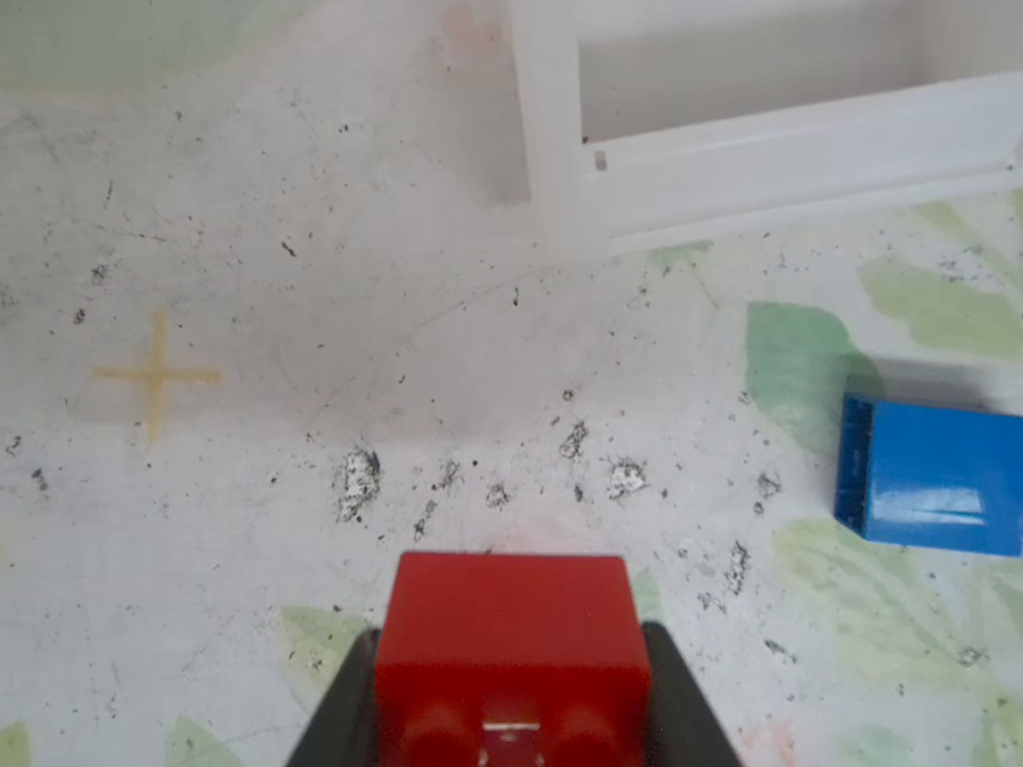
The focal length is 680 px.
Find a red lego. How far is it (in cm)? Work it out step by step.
Location: (511, 665)
Endpoints: (377, 729), (642, 731)
Apparent size = √((642 − 377)² + (731 − 729)²) = 265 px
Actual size ≈ 3.0 cm
Depth = focal length × actual size ÷ apparent size = 680 × 3.0 ÷ 265 = 7.7 cm
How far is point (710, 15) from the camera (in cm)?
17.7
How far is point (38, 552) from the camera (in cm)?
17.6
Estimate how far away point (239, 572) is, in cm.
17.5
